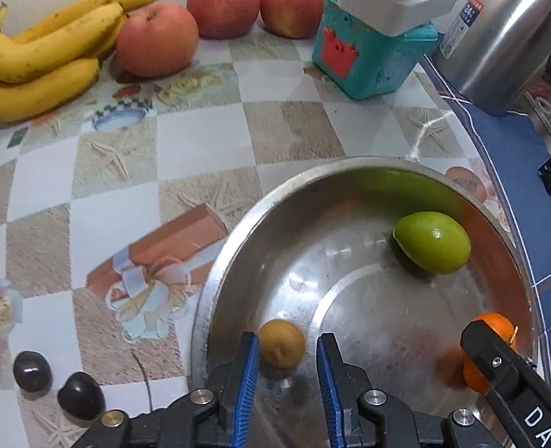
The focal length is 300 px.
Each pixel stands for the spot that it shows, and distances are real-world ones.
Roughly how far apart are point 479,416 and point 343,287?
0.149 metres

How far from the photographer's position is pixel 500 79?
247mm

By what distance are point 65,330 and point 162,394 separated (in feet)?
0.246

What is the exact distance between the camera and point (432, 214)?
170mm

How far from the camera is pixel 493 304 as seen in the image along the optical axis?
17.6cm

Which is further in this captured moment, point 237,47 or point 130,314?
point 237,47

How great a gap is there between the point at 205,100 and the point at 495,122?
334 millimetres

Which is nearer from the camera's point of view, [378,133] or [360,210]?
[360,210]

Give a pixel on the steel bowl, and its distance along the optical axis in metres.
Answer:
(231, 262), 0.140 metres

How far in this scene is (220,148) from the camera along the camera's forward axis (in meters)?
0.202

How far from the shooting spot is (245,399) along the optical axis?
81mm

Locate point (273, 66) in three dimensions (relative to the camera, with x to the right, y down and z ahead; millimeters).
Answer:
(-3, -146, 247)

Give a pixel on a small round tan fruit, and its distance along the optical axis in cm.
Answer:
(281, 342), 12.9 cm

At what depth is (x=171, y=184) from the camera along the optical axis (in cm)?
18.6

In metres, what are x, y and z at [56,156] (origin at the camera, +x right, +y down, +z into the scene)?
(-0.173, -0.060, 0.184)

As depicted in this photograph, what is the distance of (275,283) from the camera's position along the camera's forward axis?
0.547ft

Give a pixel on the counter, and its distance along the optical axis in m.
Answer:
(201, 126), 0.208 m

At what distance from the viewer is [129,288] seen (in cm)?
15.8

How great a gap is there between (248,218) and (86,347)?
126 mm

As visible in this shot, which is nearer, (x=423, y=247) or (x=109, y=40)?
(x=423, y=247)
